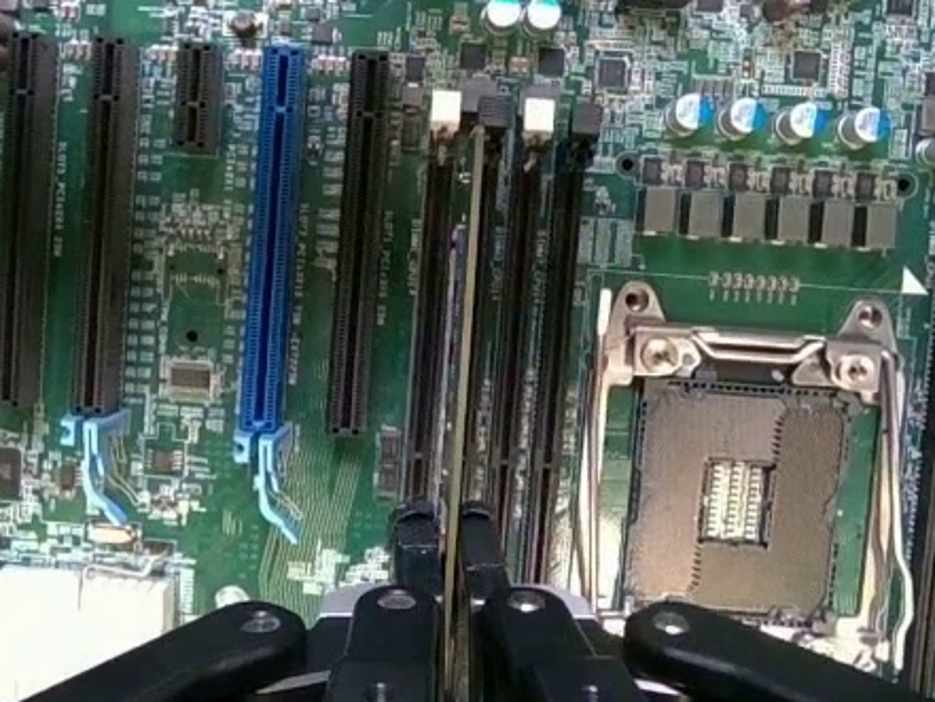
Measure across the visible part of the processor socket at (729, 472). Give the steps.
Actual span ≈ 7.6 cm
Edges: (582, 463), (899, 484)
Apparent span = √((899 − 582)² + (484 − 463)²) = 318 px
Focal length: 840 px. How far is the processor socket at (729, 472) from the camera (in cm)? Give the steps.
Depth = focal length × actual span ÷ apparent span = 840 × 7.6 ÷ 318 = 20.1 cm
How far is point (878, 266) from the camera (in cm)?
20.0
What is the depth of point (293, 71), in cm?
19.4
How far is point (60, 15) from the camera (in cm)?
20.4
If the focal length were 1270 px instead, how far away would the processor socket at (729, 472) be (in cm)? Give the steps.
Depth = focal length × actual span ÷ apparent span = 1270 × 7.6 ÷ 318 = 30.4 cm
